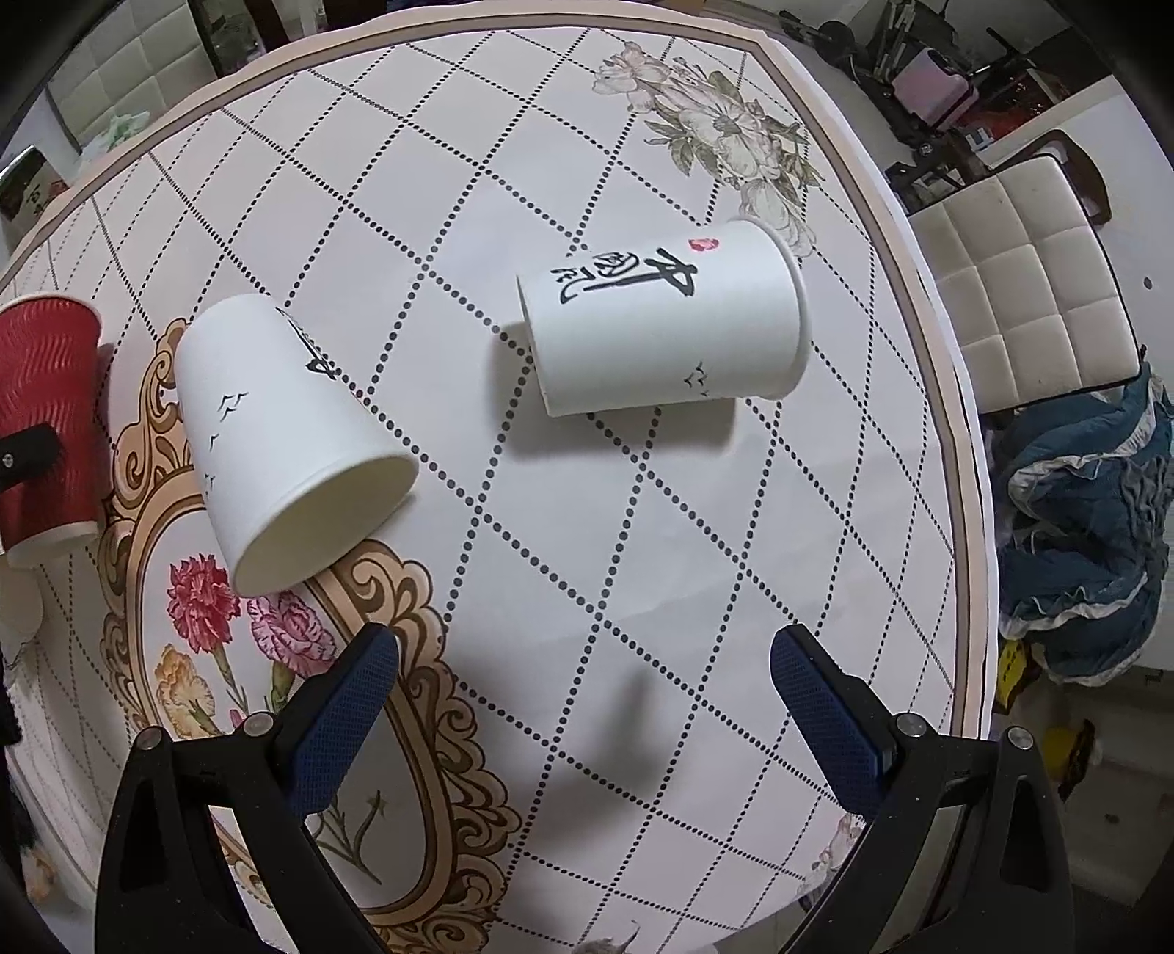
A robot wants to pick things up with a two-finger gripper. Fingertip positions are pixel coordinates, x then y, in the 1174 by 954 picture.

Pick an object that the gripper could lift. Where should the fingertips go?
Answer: [[622, 238], [683, 430]]

